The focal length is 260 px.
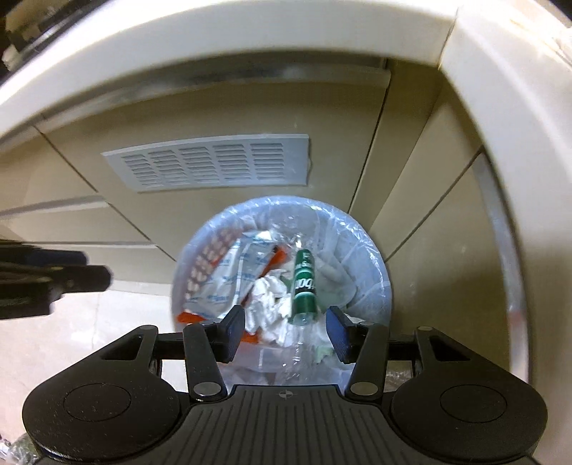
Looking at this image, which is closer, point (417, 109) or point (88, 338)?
point (417, 109)

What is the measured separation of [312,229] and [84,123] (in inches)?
11.52

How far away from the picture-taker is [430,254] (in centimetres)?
20.1

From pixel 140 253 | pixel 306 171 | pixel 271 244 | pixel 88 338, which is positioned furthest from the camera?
pixel 88 338

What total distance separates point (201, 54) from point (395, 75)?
13.4 centimetres

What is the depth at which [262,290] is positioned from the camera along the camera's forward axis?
28.2cm

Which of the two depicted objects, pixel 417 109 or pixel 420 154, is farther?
pixel 420 154

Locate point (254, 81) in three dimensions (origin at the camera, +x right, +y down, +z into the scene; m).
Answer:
(-0.022, -0.122, 0.170)

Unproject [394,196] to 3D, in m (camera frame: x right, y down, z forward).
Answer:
(0.127, -0.059, 0.289)

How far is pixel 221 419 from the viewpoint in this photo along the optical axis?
46 millimetres

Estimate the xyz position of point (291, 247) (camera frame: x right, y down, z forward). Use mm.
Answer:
(8, 0, 309)

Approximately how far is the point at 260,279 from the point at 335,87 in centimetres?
20.5

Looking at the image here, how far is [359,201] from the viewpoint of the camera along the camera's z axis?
321 millimetres

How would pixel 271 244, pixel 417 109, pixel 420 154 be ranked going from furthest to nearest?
pixel 271 244 → pixel 420 154 → pixel 417 109

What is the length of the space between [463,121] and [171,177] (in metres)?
0.29

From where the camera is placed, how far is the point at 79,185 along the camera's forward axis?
289 mm

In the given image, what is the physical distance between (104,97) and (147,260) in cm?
51.0

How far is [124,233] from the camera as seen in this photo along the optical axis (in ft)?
1.47

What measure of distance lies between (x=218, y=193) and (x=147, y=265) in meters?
0.45

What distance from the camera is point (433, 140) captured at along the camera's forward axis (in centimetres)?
18.4

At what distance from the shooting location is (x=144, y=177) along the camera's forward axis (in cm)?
28.4

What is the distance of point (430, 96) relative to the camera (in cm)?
16.5

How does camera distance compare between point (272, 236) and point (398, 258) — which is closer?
point (398, 258)
